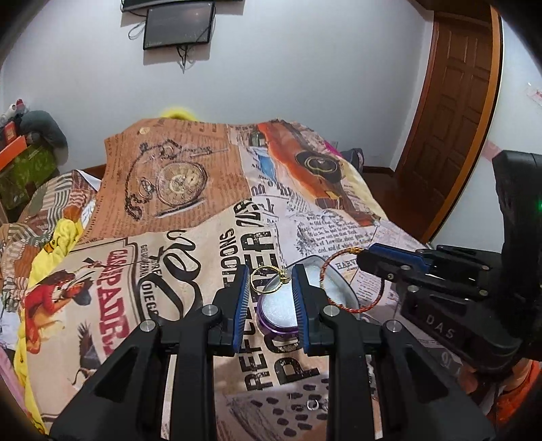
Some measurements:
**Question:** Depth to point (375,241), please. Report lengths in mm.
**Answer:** Its depth is about 303 mm.

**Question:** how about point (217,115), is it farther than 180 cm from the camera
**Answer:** No.

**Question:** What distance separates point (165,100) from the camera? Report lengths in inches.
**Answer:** 40.2 in from the camera.

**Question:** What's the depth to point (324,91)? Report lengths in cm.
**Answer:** It's 129.0 cm away.

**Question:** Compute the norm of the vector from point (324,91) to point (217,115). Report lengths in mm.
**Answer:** It comes to 786 mm.

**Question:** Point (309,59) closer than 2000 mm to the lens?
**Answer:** Yes.

